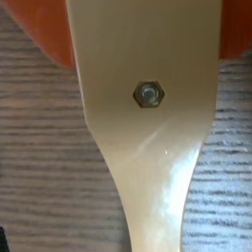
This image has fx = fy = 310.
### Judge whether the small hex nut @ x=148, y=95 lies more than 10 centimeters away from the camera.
no

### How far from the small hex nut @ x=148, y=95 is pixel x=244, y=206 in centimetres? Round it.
7 centimeters

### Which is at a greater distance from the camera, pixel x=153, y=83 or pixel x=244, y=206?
pixel x=244, y=206

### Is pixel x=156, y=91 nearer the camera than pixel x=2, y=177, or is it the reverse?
pixel x=156, y=91

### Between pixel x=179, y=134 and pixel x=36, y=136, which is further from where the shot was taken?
pixel x=36, y=136

